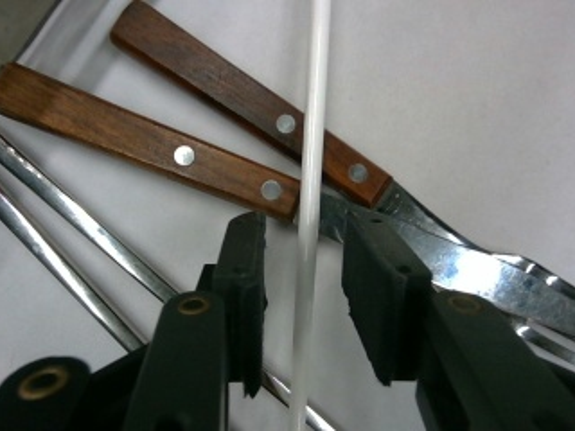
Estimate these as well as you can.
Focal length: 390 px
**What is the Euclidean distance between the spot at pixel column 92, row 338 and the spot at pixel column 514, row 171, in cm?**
15.0

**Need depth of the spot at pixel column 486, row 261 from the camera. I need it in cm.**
12.4

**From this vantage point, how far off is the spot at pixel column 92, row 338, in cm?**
11.9

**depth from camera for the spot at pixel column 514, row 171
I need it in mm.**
137

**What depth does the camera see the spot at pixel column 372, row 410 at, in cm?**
12.7

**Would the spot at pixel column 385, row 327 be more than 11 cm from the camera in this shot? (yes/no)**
No

